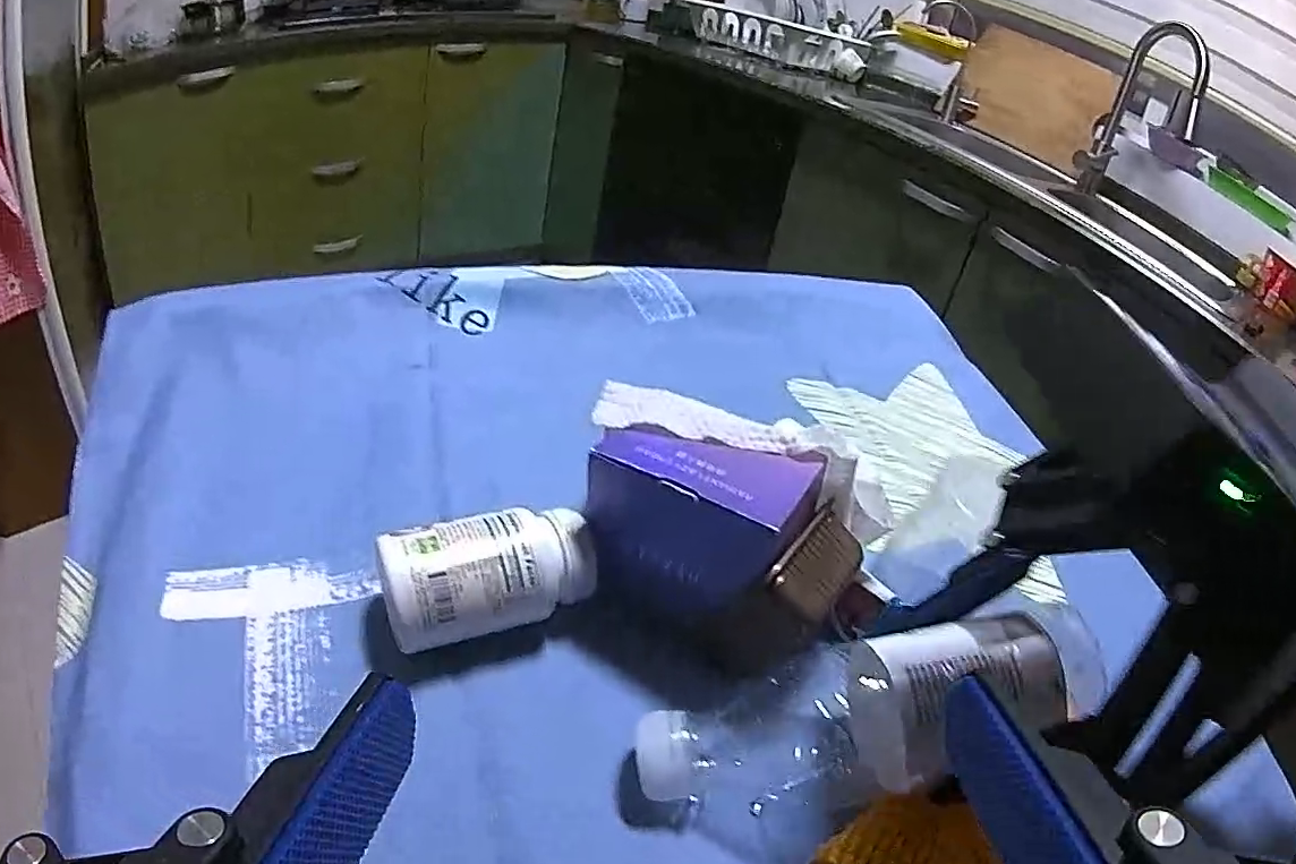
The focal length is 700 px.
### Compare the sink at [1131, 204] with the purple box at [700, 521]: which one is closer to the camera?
the purple box

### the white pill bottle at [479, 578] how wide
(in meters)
0.046 m

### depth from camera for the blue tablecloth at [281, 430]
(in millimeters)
337 mm

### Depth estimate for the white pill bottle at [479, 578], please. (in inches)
9.9 in

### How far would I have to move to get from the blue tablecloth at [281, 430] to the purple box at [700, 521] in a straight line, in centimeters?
24.2 cm

